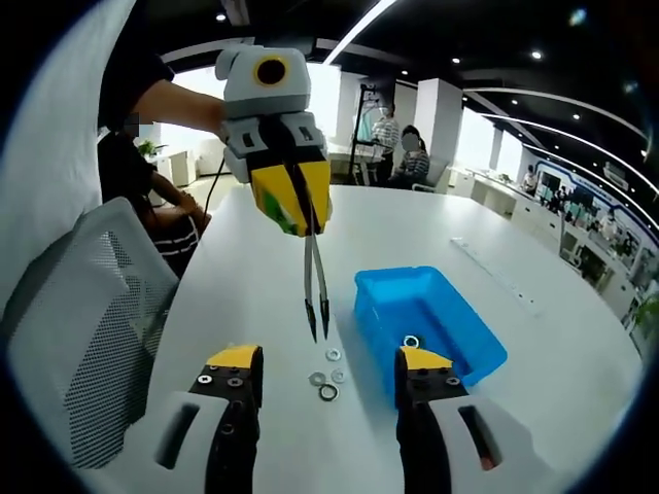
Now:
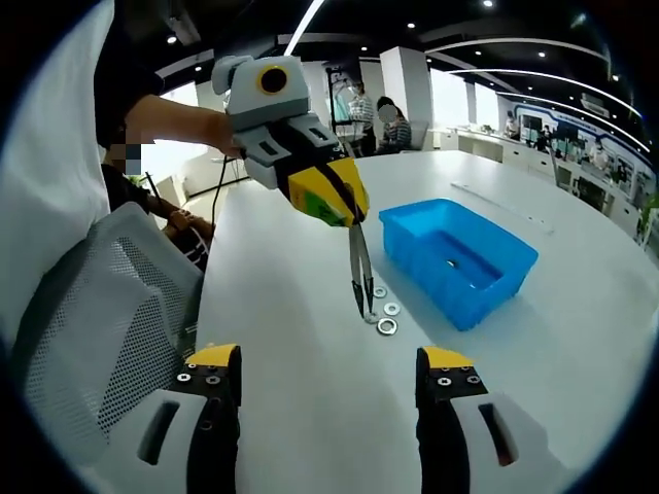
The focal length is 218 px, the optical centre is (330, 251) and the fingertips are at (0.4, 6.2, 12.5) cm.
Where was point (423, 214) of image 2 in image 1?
[404, 280]
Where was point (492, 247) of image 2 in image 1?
[465, 333]
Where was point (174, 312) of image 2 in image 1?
[146, 310]
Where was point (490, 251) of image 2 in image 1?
[462, 336]
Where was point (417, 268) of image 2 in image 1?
[378, 340]
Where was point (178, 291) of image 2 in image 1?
[152, 290]
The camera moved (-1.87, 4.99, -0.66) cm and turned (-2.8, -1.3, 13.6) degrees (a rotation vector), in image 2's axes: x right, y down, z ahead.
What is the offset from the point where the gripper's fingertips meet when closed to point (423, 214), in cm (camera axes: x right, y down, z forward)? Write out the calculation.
In image 1: (404, 280)
Lens distortion: too large to triangulate
Depth by eye ≈ 27.7 cm
Right of the camera ≈ 12.7 cm
Down from the camera ≈ -5.1 cm
Offset = (right, down, depth) − fingertips = (12.7, -5.1, 27.7) − (0.4, 6.2, 12.5) = (12.3, -11.3, 15.2) cm
Would the fingertips close on that exact spot? no
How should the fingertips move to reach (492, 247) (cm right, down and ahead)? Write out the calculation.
In image 1: (465, 333)
Lens distortion: too large to triangulate
Depth by eye ≈ 21.2 cm
Right of the camera ≈ 19.7 cm
Down from the camera ≈ -0.5 cm
Offset = (right, down, depth) − fingertips = (19.7, -0.5, 21.2) − (0.4, 6.2, 12.5) = (19.3, -6.7, 8.7) cm
Would the fingertips close on that exact spot? no
